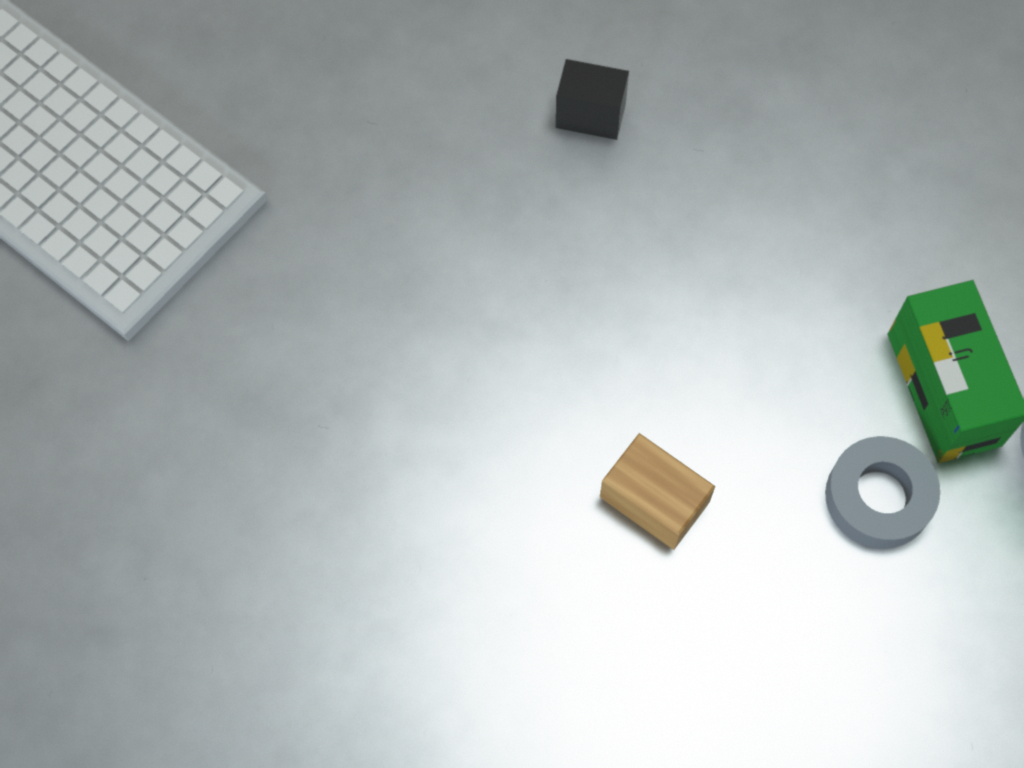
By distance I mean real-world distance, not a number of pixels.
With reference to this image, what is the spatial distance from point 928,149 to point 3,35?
0.626m

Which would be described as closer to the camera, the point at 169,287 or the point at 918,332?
the point at 918,332

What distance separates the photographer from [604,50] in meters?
1.043

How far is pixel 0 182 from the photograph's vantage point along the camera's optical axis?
99.4 cm

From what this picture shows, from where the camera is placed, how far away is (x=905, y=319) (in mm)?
921

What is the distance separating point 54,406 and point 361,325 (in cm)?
19.7

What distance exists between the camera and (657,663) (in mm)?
885

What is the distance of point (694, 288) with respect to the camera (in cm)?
97.4

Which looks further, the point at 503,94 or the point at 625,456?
the point at 503,94

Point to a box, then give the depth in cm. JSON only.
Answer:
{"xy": [956, 371], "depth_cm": 88.9}

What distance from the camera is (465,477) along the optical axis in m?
0.929

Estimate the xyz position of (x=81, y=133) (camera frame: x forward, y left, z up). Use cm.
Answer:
(100.6, 28.4, 16.5)

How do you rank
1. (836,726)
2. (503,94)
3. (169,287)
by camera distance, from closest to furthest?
(836,726)
(169,287)
(503,94)

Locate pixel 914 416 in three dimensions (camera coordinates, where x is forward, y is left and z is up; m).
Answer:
(0.940, -0.248, -0.020)

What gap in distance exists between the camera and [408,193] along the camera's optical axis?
3.290 ft

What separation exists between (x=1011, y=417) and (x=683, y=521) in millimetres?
198

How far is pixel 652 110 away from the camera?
1.024m

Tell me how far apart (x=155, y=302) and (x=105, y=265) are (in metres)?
0.042
